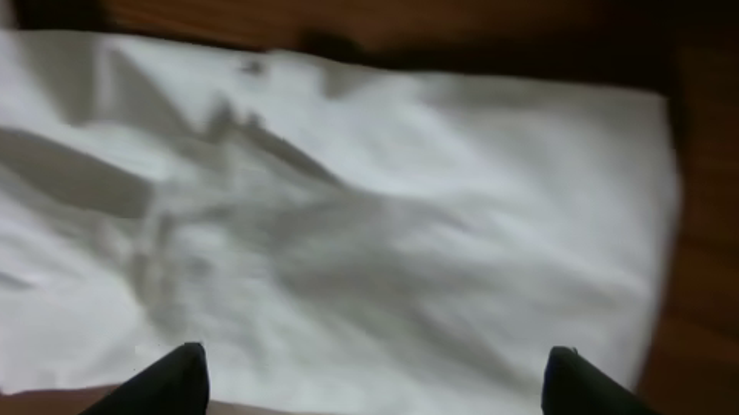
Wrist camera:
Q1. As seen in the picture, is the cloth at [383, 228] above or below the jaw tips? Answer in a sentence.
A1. In the picture, the cloth at [383, 228] is above the jaw tips.

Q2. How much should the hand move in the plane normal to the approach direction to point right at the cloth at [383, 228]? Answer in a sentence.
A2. To line the gripper up with the cloth at [383, 228] in its own frame, it should move 0.2 cm to the right and 2.2 cm down.

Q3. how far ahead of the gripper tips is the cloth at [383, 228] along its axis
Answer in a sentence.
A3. Along where the gripper points, the separation between its tips and the cloth at [383, 228] is 10.7 cm.

